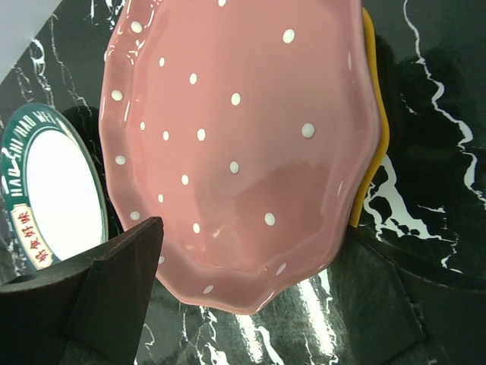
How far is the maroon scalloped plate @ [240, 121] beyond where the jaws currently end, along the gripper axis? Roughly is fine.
That'd be 4 cm.

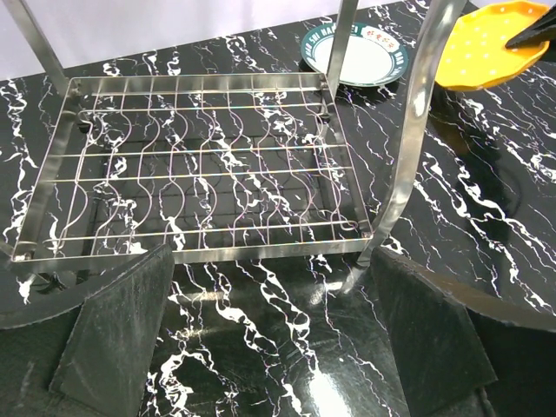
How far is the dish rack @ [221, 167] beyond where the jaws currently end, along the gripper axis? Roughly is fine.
That'd be 29 cm.

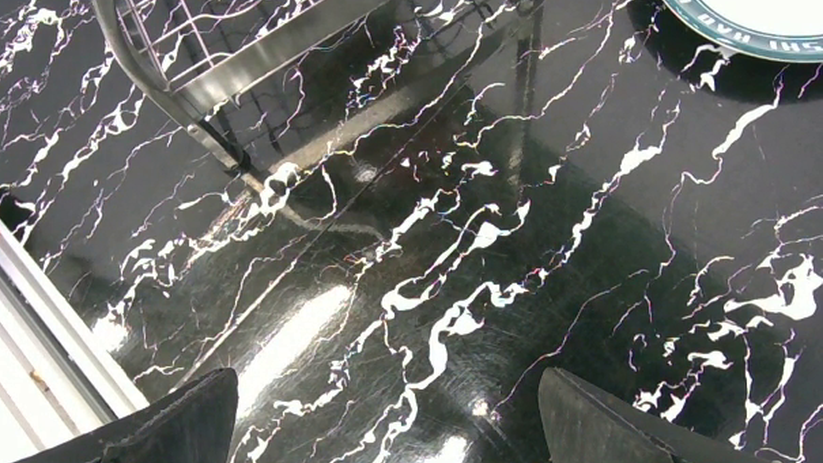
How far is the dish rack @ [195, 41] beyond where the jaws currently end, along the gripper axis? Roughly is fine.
That'd be 37 cm.

